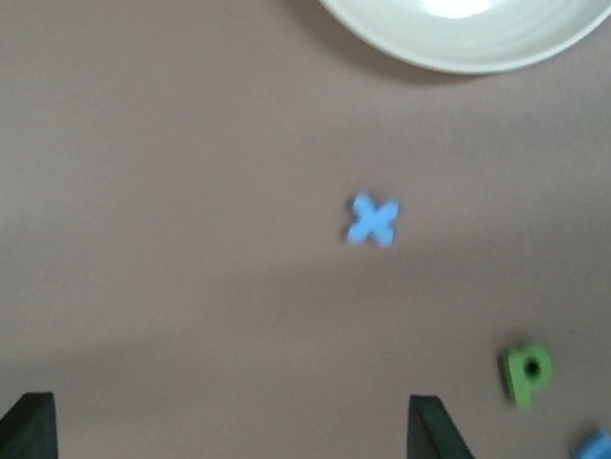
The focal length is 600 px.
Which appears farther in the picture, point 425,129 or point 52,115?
point 425,129

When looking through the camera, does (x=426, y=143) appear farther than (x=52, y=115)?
Yes

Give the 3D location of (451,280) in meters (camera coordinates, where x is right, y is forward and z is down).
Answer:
(0.080, 0.338, 0.028)

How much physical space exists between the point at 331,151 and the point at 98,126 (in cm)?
12.2

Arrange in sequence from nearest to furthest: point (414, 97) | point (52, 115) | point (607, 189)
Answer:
1. point (52, 115)
2. point (414, 97)
3. point (607, 189)

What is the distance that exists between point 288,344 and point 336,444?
6.3 centimetres

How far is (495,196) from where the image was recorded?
1.102 feet

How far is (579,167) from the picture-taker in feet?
1.12

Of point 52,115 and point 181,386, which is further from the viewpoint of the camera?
point 181,386

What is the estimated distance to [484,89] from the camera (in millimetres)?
328

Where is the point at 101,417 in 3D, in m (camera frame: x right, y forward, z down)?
(-0.109, 0.320, 0.100)

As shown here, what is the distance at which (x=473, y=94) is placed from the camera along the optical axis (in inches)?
12.91

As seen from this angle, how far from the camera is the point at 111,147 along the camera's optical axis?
0.999 feet

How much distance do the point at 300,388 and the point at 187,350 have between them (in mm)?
65

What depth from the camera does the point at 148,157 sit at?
30.8 cm

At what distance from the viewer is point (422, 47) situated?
0.30m

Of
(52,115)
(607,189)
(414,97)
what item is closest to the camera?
(52,115)

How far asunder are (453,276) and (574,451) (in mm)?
127

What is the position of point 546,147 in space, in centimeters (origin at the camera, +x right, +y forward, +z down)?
(13.2, 33.7, -4.6)

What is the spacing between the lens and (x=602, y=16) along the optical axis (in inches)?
11.82

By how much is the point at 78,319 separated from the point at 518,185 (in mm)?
248

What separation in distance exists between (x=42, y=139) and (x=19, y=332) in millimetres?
102

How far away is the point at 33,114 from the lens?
0.975 feet
